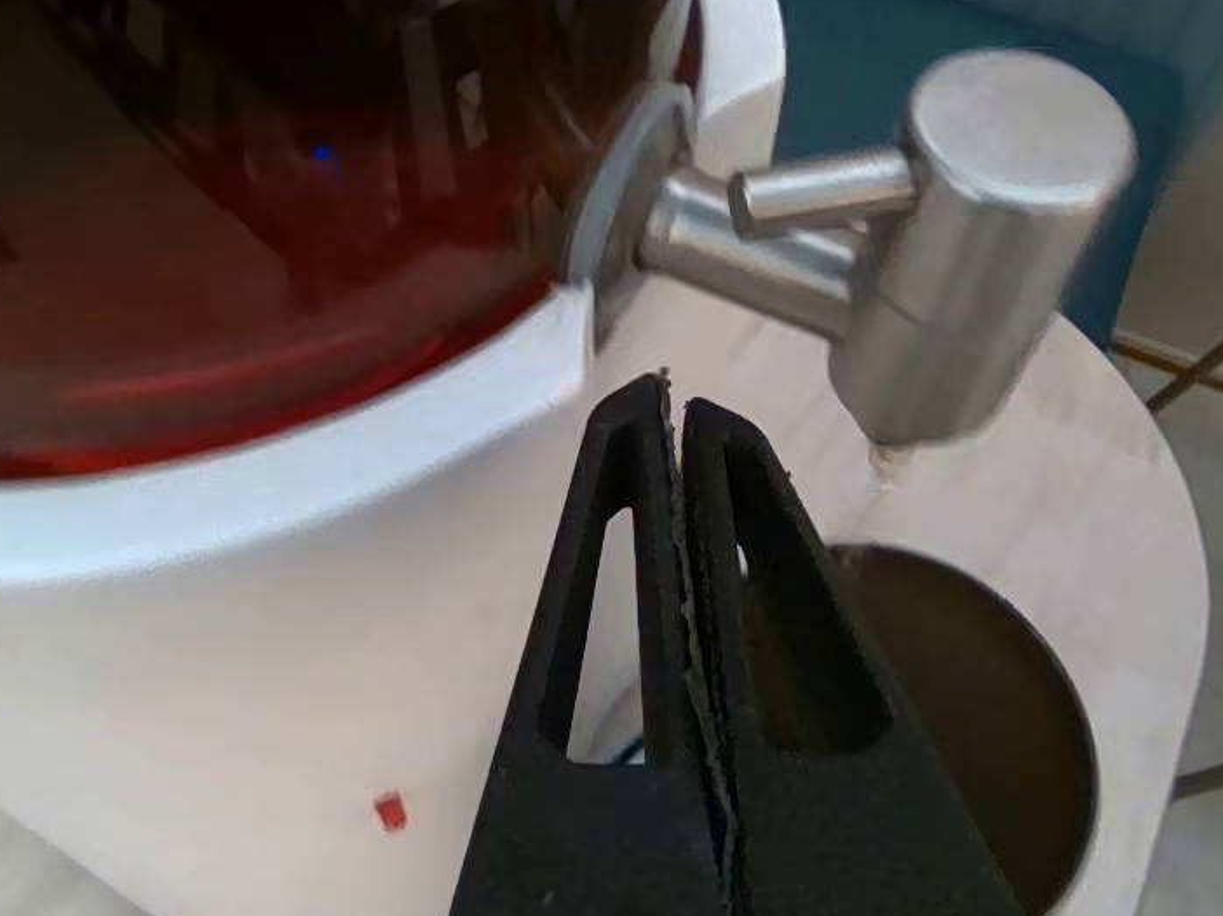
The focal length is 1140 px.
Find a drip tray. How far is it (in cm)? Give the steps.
Pixel: (966, 650)
Edge pixels: (913, 554), (1082, 860)
Apparent span = √((1082 - 913)² + (860 - 554)²) = 350 px
True span ≈ 6.0 cm
Distance from the camera = focal length × true span / apparent span = 1140 × 6.0 / 350 = 19.5 cm
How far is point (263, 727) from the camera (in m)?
0.175
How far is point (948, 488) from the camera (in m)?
0.417
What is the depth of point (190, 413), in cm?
13.3
